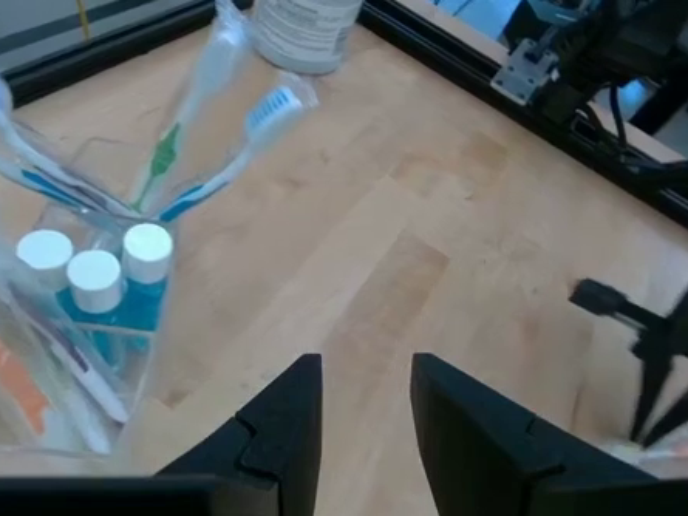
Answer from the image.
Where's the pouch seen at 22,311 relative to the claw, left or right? Confirmed: left.
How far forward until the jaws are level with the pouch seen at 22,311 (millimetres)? Something like 68 millimetres.
